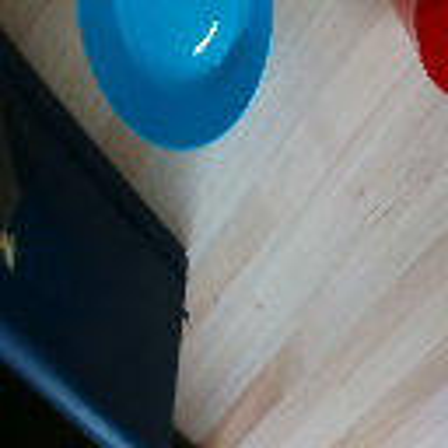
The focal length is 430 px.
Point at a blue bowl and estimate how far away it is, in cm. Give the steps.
Location: (176, 68)
Endpoints: (96, 75), (260, 75)
Apparent size = 260 - 96 = 164 px
Actual size ≈ 10.8 cm
Depth = focal length * actual size / apparent size = 430 * 10.8 / 164 = 28.3 cm
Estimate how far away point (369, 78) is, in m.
0.312
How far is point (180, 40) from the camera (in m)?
0.298
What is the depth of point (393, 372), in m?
0.401
